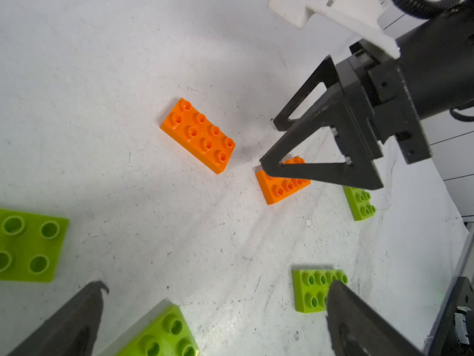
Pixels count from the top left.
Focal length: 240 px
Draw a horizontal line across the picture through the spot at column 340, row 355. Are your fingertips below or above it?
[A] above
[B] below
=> [A] above
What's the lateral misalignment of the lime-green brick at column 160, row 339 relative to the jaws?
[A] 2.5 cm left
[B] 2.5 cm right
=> [A] 2.5 cm left
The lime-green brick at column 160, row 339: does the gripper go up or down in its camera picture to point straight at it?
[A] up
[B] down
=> [B] down
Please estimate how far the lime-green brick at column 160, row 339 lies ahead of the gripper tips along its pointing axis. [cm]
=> 1.5 cm
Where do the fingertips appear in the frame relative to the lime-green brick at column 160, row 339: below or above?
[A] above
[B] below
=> [A] above
